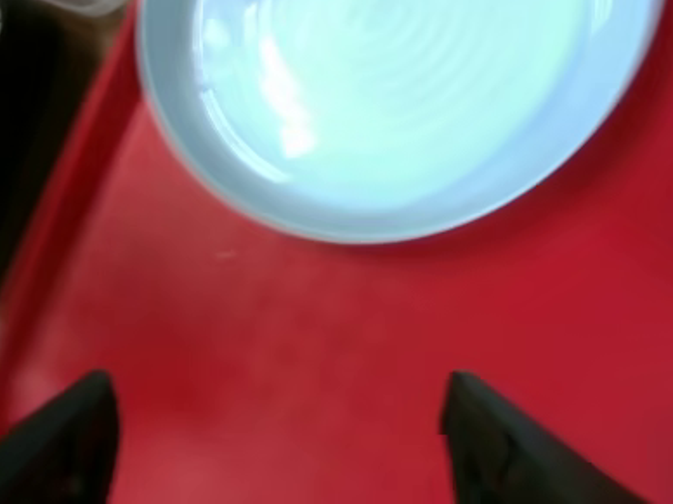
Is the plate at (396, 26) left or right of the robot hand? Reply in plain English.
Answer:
Horizontally, the plate at (396, 26) is offset from the gripper to the right.
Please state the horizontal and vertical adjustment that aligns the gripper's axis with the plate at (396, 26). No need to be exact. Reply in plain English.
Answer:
The sideways and vertical offset from the gripper's axis to the plate at (396, 26) is 0.04 meters right and 0.04 meters up.
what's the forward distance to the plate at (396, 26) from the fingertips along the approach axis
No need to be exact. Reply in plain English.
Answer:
Along the tool axis, the plate at (396, 26) sits beyond the tool tip by 0.15 meters.
